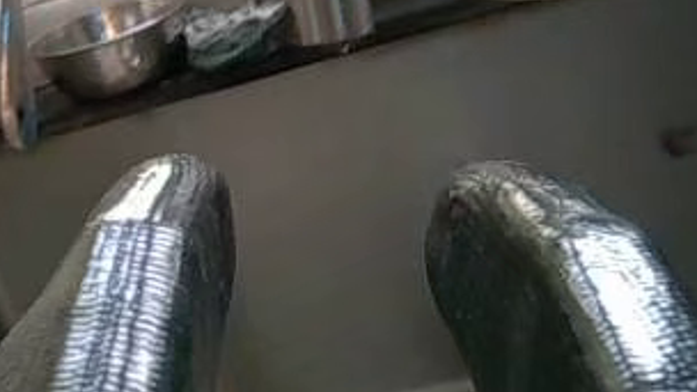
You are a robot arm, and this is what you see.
The width of the bowl near 115,49 is 7.3cm.
